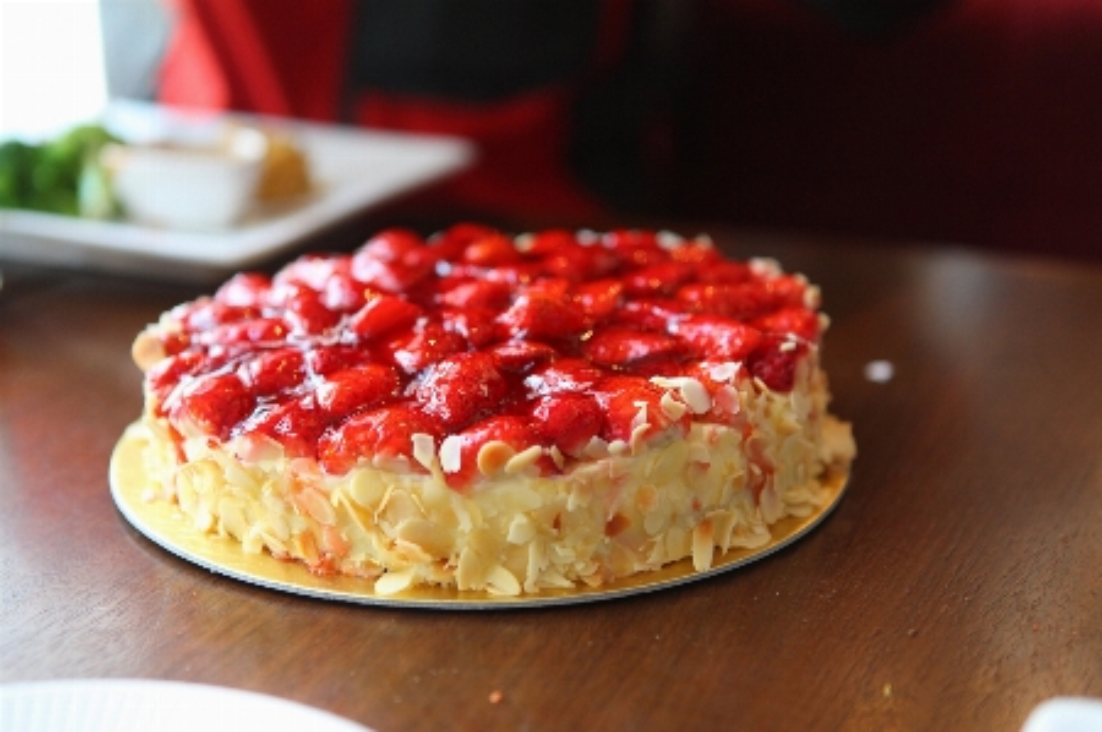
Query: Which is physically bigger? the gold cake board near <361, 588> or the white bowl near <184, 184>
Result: The gold cake board
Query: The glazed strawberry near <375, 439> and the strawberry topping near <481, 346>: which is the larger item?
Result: The strawberry topping
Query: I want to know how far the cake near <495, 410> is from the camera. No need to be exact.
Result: Approximately 25 inches
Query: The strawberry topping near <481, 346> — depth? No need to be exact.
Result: Approximately 26 inches
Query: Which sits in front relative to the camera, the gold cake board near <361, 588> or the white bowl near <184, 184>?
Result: The gold cake board
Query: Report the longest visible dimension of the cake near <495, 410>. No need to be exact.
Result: Approximately 8 inches
